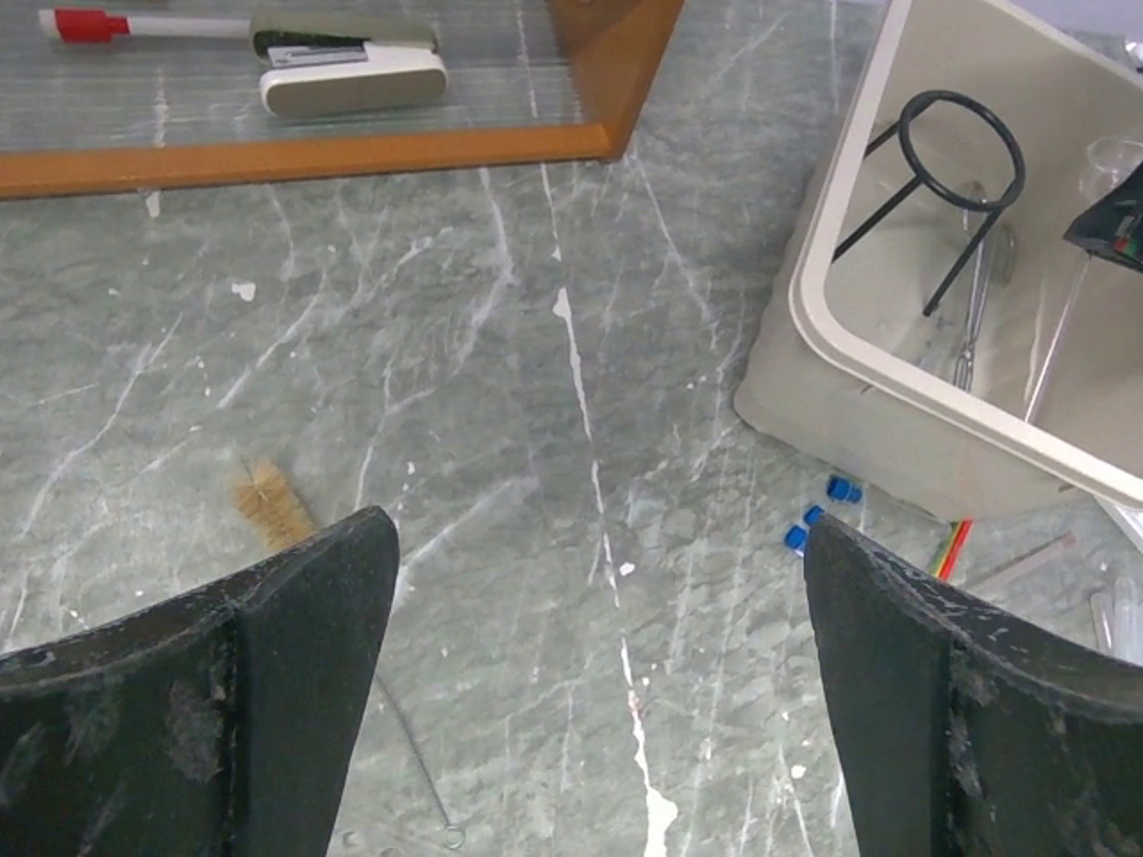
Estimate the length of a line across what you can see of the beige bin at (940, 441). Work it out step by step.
Actual span ≈ 29.7 cm
Edges: (933, 513), (1096, 53)
Apparent span = √((1096 − 933)² + (513 − 53)²) = 488 px
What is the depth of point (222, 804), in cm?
8.5
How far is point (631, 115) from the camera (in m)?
0.47
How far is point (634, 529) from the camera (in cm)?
43.6
